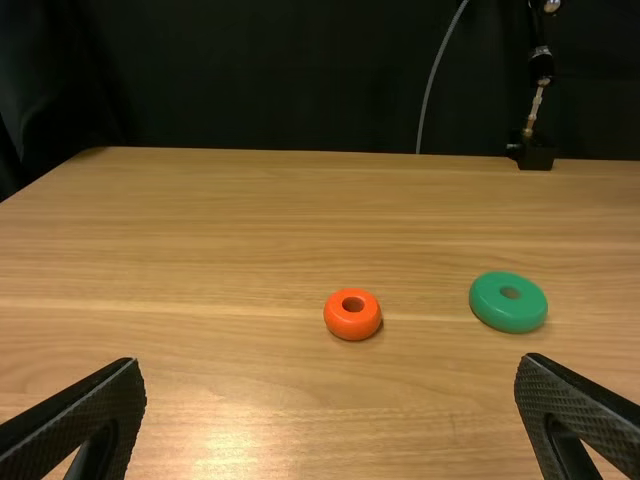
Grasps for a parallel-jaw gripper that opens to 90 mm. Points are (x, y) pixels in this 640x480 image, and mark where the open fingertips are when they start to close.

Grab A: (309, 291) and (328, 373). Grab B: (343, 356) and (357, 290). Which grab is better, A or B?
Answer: B

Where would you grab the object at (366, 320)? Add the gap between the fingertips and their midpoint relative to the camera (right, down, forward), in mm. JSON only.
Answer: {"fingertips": [[310, 317], [393, 325]], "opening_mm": 63, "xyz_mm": [22, 64, 300]}

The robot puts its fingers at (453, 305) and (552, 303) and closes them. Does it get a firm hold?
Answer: Yes

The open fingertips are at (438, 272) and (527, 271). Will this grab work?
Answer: No

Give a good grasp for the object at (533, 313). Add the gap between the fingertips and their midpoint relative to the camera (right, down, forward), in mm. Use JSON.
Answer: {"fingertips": [[456, 289], [558, 326]], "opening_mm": 79, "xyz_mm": [146, 56, 314]}

